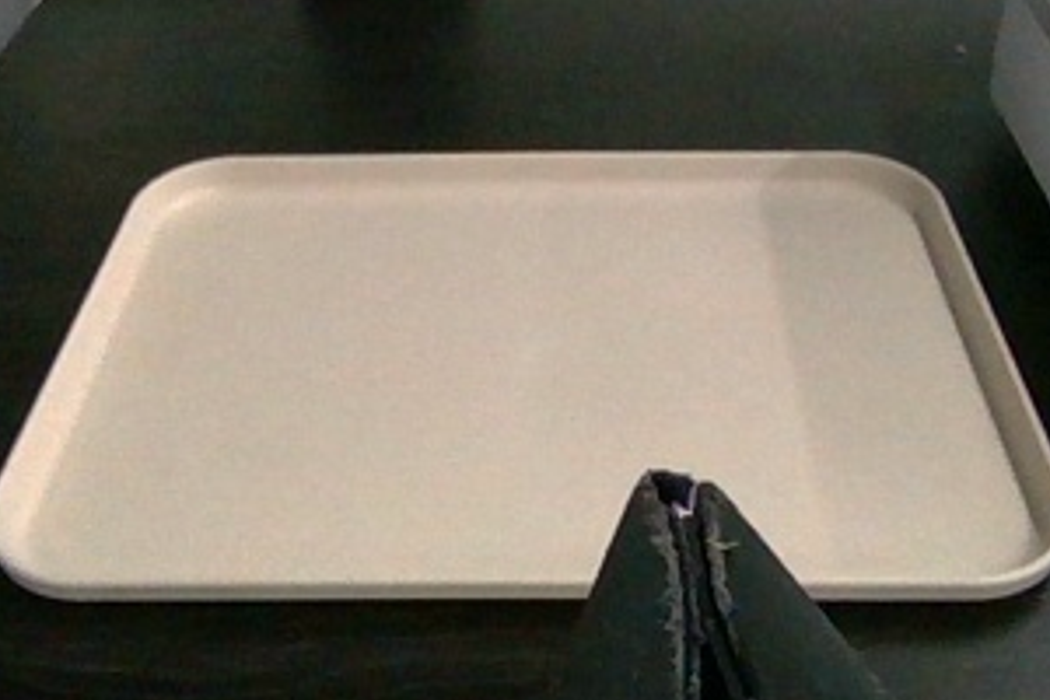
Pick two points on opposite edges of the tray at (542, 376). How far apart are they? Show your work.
Actual span ≈ 30.0 cm
Endpoints: (50, 376), (1016, 376)
Span in pixels = 1016 − 50 = 966 px
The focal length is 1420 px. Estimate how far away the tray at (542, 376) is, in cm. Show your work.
Depth = focal length × actual span ÷ span in pixels = 1420 × 30.0 ÷ 966 = 44.1 cm
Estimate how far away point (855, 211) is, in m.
0.529
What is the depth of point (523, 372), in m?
0.457
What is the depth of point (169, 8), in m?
0.702
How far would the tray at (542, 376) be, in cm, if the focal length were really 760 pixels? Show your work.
Depth = focal length × actual span ÷ span in pixels = 760 × 30.0 ÷ 966 = 23.6 cm
